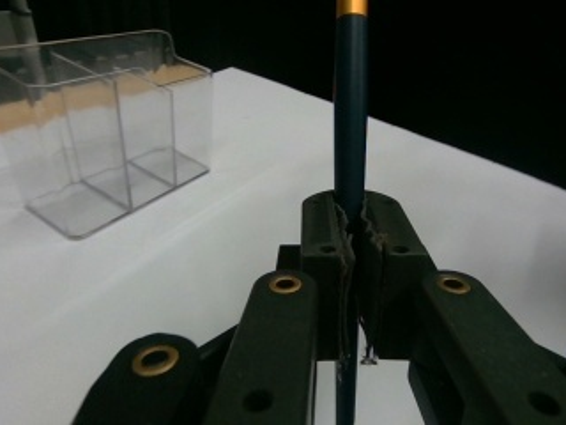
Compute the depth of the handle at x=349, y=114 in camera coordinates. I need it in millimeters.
~79 mm
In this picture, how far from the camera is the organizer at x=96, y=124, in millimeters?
~230 mm
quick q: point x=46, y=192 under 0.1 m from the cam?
No
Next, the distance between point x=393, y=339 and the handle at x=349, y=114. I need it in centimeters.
~4.7 cm
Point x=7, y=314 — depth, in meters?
~0.208 m
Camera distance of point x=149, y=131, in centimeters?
~26.3 cm
